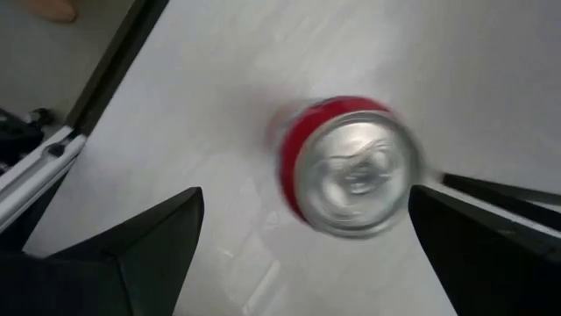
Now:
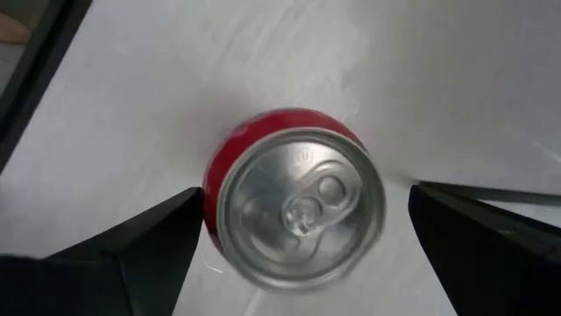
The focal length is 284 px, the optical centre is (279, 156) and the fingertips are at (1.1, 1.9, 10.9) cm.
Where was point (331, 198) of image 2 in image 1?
[381, 168]
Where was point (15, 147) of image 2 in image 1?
[100, 117]
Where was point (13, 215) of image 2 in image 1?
[96, 176]
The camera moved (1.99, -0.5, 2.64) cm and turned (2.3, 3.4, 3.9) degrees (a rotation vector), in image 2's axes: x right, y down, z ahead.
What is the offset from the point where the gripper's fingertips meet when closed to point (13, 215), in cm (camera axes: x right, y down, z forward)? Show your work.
Same point in image 1: (96, 176)
Lens distortion: small
Without the rotation = (96, 176) rotated by (-2.3, -3.4, -3.9) degrees = (73, 202)
Disparity in x = 73 - 13 = 60 px
Pixels from centre = 73 - 279 = -206 px
Depth = (focal length × move right - pixels from centre × move ahead) / disparity = (284 × 1.99 - (-206) × 2.64) / 60 = (565.16 - (-543.84)) / 60 = 1109 / 60 = 18.5 cm
Right of the camera ≈ -17.6 cm
Down from the camera ≈ 3.9 cm
From the fingertips = (right, down, depth) - fingertips = (-17.6, 3.9, 18.5) - (1.1, 1.9, 10.9) = (-18.7, 2.0, 7.6) cm
Between the fingers? no
